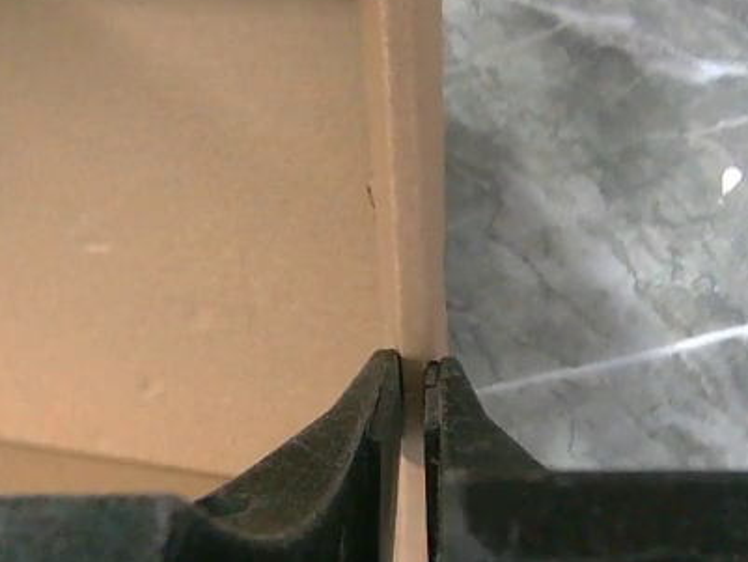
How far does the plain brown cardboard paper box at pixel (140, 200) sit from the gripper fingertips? about 88 millimeters
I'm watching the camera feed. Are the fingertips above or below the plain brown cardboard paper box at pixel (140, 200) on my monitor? below
